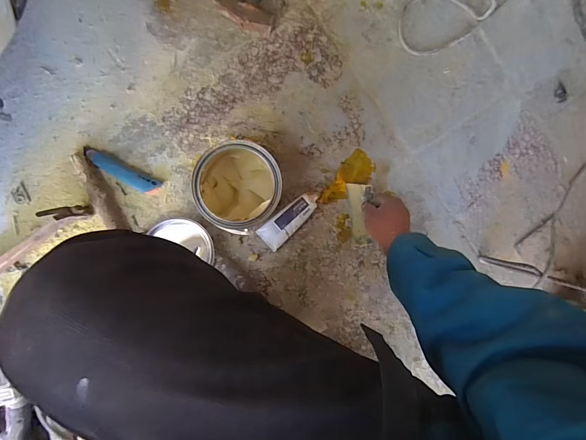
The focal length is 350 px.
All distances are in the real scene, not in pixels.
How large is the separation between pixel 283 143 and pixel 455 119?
381mm

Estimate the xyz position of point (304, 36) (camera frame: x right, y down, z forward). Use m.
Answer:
(0.025, -0.391, 0.753)

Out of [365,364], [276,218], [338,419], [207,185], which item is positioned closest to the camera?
[338,419]

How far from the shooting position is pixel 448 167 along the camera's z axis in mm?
777

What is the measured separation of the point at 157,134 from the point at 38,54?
291mm

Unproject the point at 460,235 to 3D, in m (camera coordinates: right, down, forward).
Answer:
(0.367, 0.033, 0.775)

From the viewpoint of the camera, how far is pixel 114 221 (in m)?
0.71

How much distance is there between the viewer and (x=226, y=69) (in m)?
0.74

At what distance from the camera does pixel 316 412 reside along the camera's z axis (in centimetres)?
29.1

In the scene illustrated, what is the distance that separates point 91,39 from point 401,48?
25.57 inches

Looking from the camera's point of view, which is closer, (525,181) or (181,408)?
(181,408)

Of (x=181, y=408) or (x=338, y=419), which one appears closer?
(x=181, y=408)

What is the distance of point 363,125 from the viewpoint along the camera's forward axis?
0.77m

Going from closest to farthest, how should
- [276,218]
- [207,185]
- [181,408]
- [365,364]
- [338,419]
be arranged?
[181,408]
[338,419]
[365,364]
[207,185]
[276,218]

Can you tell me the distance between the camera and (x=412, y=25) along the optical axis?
2.524 ft

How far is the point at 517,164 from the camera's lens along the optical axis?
2.574ft

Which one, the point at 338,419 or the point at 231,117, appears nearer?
the point at 338,419

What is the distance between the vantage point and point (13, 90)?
71.4 cm

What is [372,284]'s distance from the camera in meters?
0.76

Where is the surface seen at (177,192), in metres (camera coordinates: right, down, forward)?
(-0.242, -0.058, 0.732)

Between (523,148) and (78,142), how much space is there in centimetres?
95.1

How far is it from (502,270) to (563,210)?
192 mm

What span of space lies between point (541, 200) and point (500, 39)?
1.231ft
